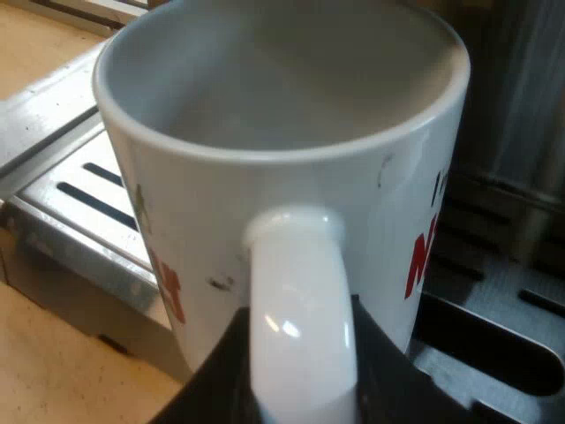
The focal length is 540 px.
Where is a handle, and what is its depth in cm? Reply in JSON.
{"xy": [303, 335], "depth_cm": 8.3}
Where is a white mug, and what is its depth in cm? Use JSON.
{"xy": [283, 132], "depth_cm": 18.1}
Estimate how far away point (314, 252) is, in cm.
9.6
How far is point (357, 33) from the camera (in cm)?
15.8
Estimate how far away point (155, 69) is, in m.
0.149
